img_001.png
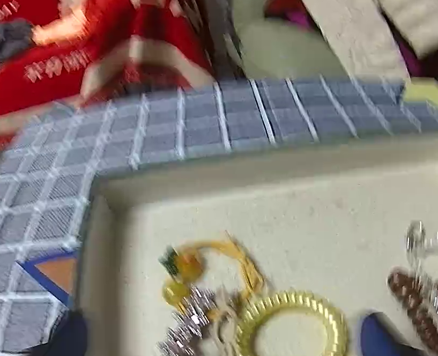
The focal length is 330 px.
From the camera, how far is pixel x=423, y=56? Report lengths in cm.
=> 51.5 cm
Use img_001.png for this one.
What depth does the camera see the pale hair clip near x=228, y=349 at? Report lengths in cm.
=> 14.0 cm
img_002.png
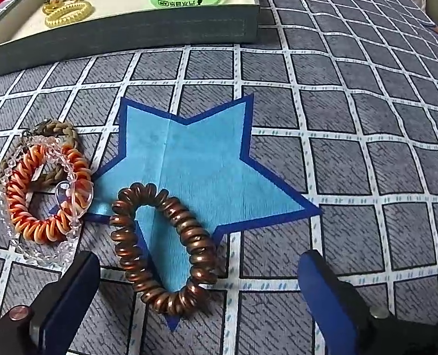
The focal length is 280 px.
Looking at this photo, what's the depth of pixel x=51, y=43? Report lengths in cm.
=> 18.6 cm
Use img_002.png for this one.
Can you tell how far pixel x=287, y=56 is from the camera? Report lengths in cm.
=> 20.1 cm
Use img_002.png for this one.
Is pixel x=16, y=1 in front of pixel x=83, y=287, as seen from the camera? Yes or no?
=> no
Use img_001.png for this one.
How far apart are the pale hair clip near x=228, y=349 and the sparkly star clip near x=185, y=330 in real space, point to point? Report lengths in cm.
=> 2.3 cm
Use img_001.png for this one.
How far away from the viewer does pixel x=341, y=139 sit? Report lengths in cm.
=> 22.1 cm
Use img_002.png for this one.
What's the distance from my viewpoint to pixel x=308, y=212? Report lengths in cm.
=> 13.4 cm
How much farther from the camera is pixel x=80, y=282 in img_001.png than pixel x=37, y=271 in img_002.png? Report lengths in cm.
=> 3.7 cm
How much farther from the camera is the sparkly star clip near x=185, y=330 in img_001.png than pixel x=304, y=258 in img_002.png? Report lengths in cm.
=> 3.9 cm
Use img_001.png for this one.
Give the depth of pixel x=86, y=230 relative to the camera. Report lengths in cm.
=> 17.4 cm
